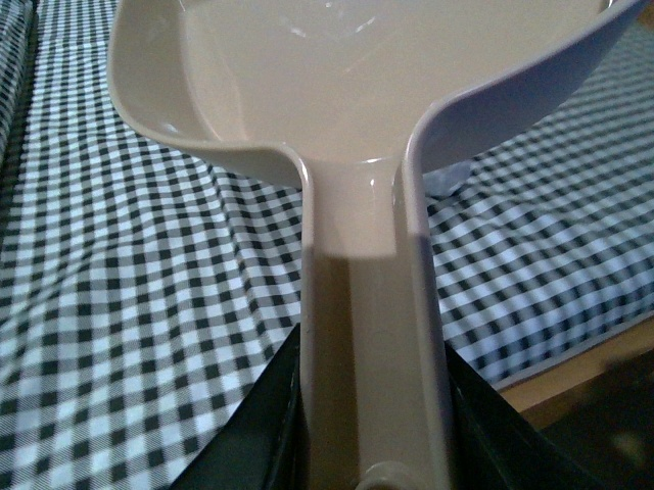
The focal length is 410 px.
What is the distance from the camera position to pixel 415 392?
7.7cm

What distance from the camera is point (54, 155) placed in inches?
18.12

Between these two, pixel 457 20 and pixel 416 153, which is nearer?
pixel 416 153

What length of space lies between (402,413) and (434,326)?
0.061ft

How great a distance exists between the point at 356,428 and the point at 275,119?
15.0cm

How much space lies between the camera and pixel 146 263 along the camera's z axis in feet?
1.126

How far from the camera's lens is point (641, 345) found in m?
0.319

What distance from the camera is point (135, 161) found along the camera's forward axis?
1.455 feet

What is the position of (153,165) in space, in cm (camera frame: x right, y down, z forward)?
(-18.7, -9.2, 44.0)

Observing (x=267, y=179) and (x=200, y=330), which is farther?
(x=200, y=330)

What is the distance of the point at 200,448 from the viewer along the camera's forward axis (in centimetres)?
24.3

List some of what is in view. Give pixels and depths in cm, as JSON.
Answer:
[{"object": "mauve-pink dustpan", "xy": [347, 92], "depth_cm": 18.6}]

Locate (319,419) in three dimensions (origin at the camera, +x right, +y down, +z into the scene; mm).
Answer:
(-1, 32, 77)

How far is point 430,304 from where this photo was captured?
0.079 meters

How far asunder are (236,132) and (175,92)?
0.038 meters

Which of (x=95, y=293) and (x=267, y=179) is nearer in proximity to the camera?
(x=267, y=179)

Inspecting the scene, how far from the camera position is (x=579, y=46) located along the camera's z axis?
0.090 m

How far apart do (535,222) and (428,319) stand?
1.120ft
